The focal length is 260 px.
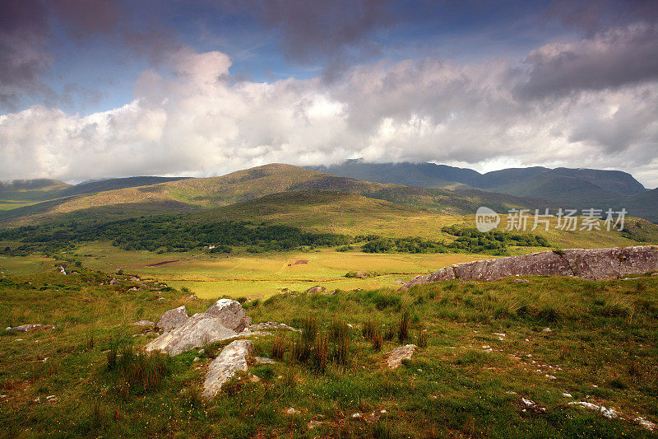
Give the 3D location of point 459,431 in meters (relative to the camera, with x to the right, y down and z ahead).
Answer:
(2.98, 4.83, 5.93)

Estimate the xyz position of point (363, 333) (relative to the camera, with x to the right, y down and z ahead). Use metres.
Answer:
(1.72, 5.58, 12.74)

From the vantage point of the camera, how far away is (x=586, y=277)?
21688 millimetres

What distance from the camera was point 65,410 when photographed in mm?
6836

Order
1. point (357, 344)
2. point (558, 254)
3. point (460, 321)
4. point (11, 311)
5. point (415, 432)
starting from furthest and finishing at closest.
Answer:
1. point (558, 254)
2. point (11, 311)
3. point (460, 321)
4. point (357, 344)
5. point (415, 432)

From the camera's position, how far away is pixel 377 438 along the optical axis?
5.85 meters

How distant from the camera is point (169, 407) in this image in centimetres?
696

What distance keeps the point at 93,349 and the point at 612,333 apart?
21.7 meters

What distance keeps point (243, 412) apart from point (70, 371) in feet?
24.5

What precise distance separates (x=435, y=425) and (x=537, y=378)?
4397mm

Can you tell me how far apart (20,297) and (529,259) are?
44745 mm

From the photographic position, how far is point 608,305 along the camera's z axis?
12375mm

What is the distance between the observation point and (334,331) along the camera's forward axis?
37.6 ft

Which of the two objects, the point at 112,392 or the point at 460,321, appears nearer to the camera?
the point at 112,392

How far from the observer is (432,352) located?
402 inches

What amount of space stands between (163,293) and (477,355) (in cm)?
3258

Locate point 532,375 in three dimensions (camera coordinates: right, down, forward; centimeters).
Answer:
(638, 487, 812)

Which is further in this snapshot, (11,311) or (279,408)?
(11,311)

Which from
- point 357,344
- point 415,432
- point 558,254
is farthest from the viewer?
point 558,254

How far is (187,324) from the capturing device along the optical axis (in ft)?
39.3

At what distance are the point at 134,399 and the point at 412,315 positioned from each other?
1265 cm

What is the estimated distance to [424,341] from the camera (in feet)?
36.4

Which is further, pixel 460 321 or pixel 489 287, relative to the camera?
pixel 489 287
